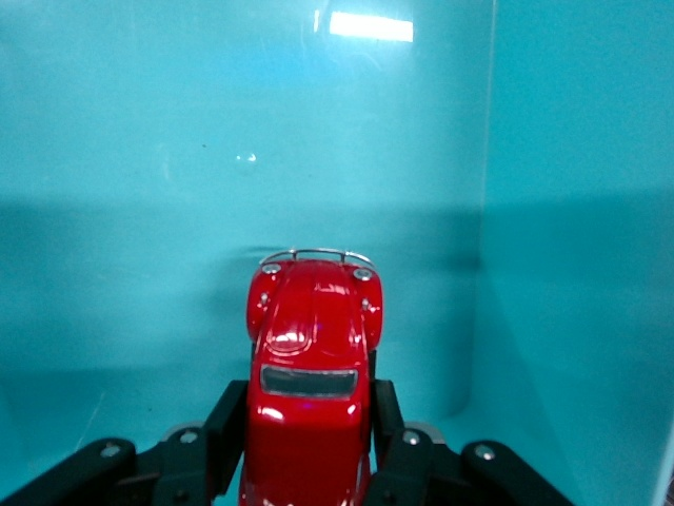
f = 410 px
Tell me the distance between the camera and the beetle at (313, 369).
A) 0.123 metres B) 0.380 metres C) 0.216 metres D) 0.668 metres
A) 0.123 metres

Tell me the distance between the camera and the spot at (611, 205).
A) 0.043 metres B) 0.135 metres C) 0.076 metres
B) 0.135 metres

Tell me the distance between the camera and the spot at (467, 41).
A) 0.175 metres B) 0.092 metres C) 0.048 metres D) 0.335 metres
A) 0.175 metres

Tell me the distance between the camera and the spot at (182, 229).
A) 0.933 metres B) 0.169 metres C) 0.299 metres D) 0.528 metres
B) 0.169 metres

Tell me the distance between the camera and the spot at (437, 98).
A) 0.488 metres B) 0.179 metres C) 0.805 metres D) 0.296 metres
B) 0.179 metres

